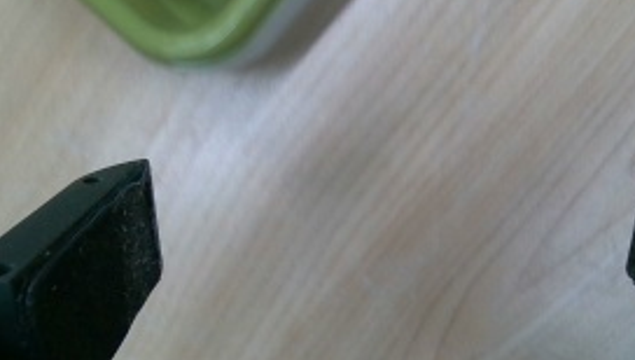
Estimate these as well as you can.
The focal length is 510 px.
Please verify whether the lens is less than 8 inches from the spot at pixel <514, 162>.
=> Yes
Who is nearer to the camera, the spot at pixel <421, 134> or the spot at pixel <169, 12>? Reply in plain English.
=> Depth-wise, of the spot at pixel <421, 134> and the spot at pixel <169, 12>, the nearer is the spot at pixel <169, 12>.
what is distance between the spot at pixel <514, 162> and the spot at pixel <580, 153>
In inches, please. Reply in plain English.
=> In the real scene, the spot at pixel <514, 162> and the spot at pixel <580, 153> are separated by 0.7 inches, point to point.
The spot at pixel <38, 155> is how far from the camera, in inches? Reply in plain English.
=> The photo places the spot at pixel <38, 155> at a depth of 6.8 inches.
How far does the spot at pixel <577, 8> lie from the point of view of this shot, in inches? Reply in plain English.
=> Looking through the camera, the spot at pixel <577, 8> is about 5.4 inches away.
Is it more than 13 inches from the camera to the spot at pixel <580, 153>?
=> No
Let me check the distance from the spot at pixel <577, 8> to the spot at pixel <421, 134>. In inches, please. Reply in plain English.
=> The spot at pixel <577, 8> and the spot at pixel <421, 134> sit about 2.2 inches from each other.
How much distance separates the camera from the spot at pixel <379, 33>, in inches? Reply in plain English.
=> The spot at pixel <379, 33> lies at roughly 5.8 inches from the camera.
